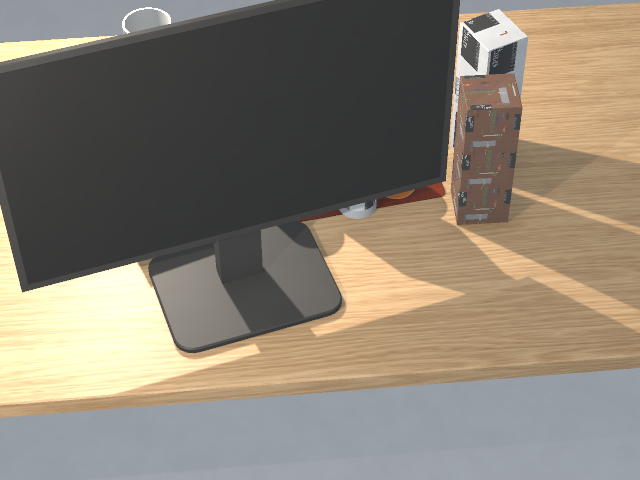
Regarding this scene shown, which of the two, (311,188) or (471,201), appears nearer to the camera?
(311,188)

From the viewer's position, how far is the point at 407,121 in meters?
1.685

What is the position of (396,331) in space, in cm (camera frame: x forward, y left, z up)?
(174.8, -9.5, -11.4)

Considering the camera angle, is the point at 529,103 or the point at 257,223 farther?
the point at 529,103

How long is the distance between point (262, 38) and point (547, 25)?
2.536ft

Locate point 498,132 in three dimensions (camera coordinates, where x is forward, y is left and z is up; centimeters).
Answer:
(175.3, -22.3, 13.4)

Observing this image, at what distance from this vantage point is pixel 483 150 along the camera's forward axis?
1.774 meters

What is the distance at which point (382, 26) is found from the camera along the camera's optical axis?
156.5 centimetres

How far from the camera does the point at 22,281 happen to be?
1651mm

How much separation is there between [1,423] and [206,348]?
1066mm

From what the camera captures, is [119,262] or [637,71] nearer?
[119,262]

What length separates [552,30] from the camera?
2152mm

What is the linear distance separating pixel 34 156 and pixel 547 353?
2.175 feet

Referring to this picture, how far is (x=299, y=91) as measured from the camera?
159.0 cm

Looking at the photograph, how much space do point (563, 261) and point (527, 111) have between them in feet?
0.961

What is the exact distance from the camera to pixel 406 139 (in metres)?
1.706

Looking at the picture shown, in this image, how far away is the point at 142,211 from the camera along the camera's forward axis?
1.637m
